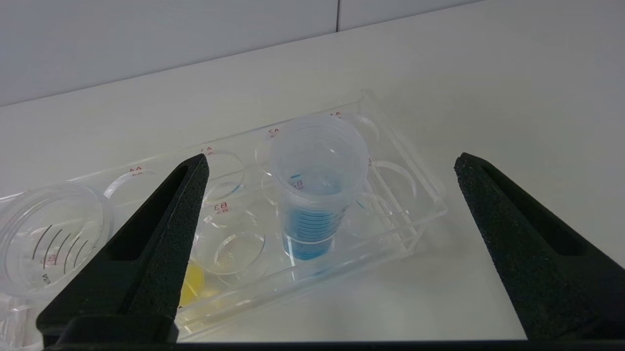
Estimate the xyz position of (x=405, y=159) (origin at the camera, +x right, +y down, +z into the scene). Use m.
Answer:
(0.079, -0.011, 0.259)

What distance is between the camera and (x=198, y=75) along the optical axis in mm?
322

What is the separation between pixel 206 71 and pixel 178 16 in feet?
0.18

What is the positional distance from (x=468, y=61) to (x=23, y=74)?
1.426 feet

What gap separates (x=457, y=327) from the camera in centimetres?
18.5

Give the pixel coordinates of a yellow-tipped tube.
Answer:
(193, 282)

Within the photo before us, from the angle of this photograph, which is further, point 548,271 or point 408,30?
point 408,30

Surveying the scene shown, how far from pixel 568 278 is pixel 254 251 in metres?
0.17

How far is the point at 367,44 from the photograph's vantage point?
1.162 feet

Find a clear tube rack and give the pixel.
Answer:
(390, 214)

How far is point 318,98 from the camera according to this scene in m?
0.30

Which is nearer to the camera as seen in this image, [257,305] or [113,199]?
[257,305]

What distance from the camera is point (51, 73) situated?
28.8 cm

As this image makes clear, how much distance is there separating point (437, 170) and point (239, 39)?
23.7cm

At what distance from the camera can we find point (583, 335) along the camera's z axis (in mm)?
63

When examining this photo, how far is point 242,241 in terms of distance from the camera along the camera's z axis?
0.22 metres

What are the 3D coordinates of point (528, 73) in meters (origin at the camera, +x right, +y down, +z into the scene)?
(0.229, -0.105, 0.327)

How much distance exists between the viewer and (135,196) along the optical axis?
9.36 inches
